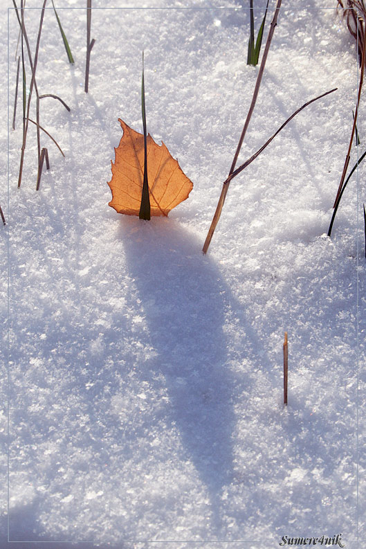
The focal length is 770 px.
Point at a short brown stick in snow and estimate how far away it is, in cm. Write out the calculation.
Position in the image: (286, 367)
Edge pixels: (285, 403), (286, 331)
Apparent span = √((286 - 285)² + (403 - 331)²) = 72 px
Physical span ≈ 3.0 cm
Distance from the camera = focal length · physical span / apparent span = 770 · 3.0 / 72 = 32.1 cm
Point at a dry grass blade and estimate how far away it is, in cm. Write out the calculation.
Position in the image: (16, 94)
Edge pixels: (13, 129), (19, 55)
Apparent span = √((19 - 13)² + (129 - 55)²) = 74 px
Physical span ≈ 4.0 cm
Distance from the camera = focal length · physical span / apparent span = 770 · 4.0 / 74 = 41.6 cm
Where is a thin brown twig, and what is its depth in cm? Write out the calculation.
Position in the image: (273, 136)
Edge pixels: (223, 183), (337, 88)
Apparent span = √((337 - 223)² + (183 - 88)²) = 148 px
Physical span ≈ 6.6 cm
Distance from the camera = focal length · physical span / apparent span = 770 · 6.6 / 148 = 34.3 cm
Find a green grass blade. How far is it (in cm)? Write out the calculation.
Position in the image: (145, 183)
Edge pixels: (142, 51), (145, 219)
Apparent span = √((145 - 142)² + (219 - 51)²) = 168 px
Physical span ≈ 8.1 cm
Distance from the camera = focal length · physical span / apparent span = 770 · 8.1 / 168 = 37.1 cm
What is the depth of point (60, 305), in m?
0.357
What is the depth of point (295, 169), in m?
0.398
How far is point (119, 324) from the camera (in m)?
0.351
